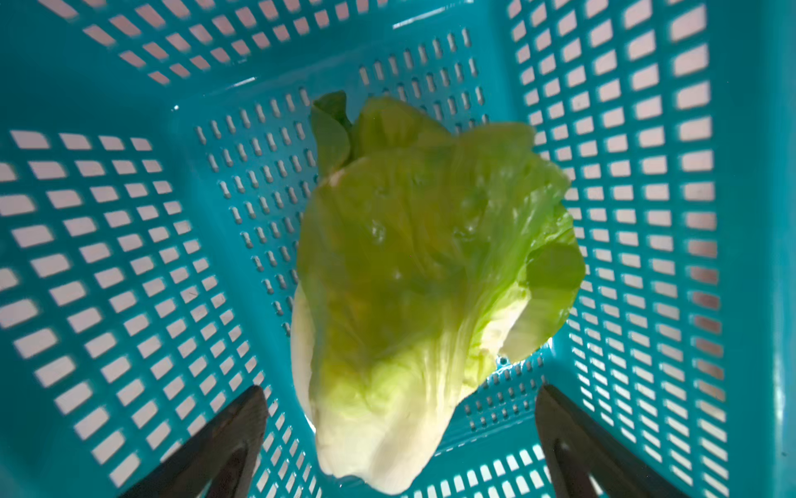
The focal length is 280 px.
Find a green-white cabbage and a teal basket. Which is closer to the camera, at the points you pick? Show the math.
Green-white cabbage: at (422, 280), depth ≈ 9.4 cm
Teal basket: at (108, 258), depth ≈ 11.9 cm
Compare the depths: 9.4 < 11.9
Closer: green-white cabbage
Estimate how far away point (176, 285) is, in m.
0.144
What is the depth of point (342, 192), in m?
0.098
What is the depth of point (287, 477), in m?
0.184
